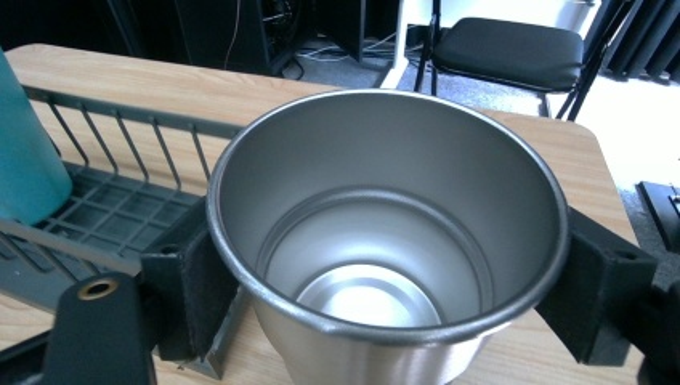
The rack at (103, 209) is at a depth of 223 millimeters.
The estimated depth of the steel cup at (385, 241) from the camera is 134 millimeters.
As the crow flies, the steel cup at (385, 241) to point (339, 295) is 27 millimeters.
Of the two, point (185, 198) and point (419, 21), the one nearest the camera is point (185, 198).
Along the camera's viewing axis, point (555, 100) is 1546 millimeters out.
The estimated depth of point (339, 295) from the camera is 130 millimeters.
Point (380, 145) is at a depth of 115 millimeters.
